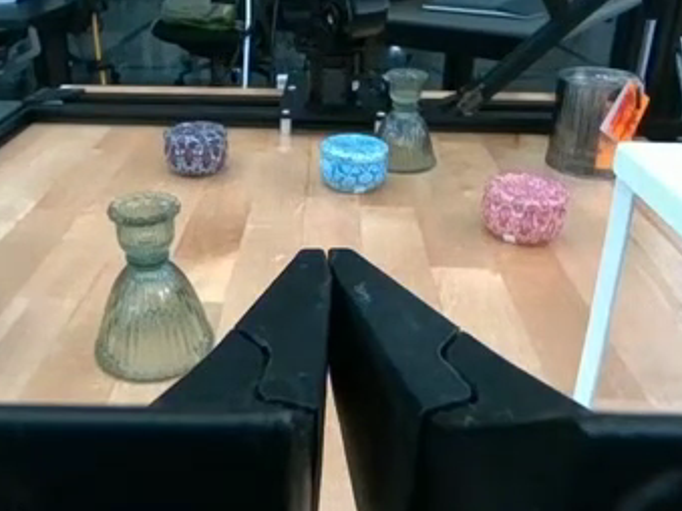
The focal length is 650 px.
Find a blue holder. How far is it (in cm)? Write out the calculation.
Position in the image: (357, 153)
Edge pixels: (320, 163), (387, 163)
Size in the image = 387 - 320 = 67 px
Actual size ≈ 6.0 cm
Distance from the camera = focal length · actual size / size in the image = 650 · 6.0 / 67 = 58.2 cm
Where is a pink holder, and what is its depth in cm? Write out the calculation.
Position in the image: (526, 198)
Edge pixels: (524, 174), (524, 244)
Size in the image = 244 - 174 = 70 px
Actual size ≈ 5.7 cm
Distance from the camera = focal length · actual size / size in the image = 650 · 5.7 / 70 = 52.9 cm
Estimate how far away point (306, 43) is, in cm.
75.2
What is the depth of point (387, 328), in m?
0.075
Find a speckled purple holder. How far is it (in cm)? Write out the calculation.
Position in the image: (196, 137)
Edge pixels: (165, 148), (226, 148)
Size in the image = 226 - 165 = 61 px
Actual size ≈ 5.8 cm
Distance from the camera = focal length · actual size / size in the image = 650 · 5.8 / 61 = 61.8 cm
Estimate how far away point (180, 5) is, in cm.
329.4
